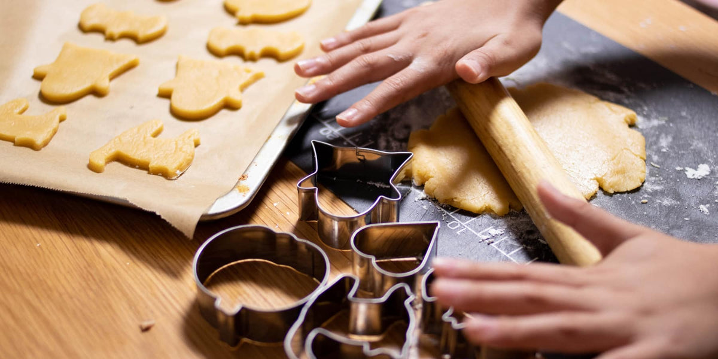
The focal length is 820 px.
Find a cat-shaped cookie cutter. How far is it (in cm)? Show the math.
Position in the image: (351, 183)
Edge pixels: (301, 219), (411, 154)
Span in pixels = sqrt((411 - 301)**2 + (219 - 154)**2) = 128 px
Actual span ~ 7.8 cm
Distance = focal length * actual span / span in pixels = 820 * 7.8 / 128 = 50.0 cm
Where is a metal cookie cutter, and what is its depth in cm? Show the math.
Position in the image: (254, 250)
Edge pixels: (207, 320), (304, 240)
Span in pixels = sqrt((304 - 207)**2 + (320 - 240)**2) = 126 px
Actual span ~ 6.8 cm
Distance = focal length * actual span / span in pixels = 820 * 6.8 / 126 = 44.3 cm
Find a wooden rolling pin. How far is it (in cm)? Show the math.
Position in the image: (523, 162)
Edge pixels: (462, 80), (587, 264)
Span in pixels = sqrt((587 - 462)**2 + (264 - 80)**2) = 222 px
Actual span ~ 12.8 cm
Distance = focal length * actual span / span in pixels = 820 * 12.8 / 222 = 47.3 cm
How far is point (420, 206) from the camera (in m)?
0.492
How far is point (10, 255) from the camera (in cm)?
45.9
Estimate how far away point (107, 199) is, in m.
0.475
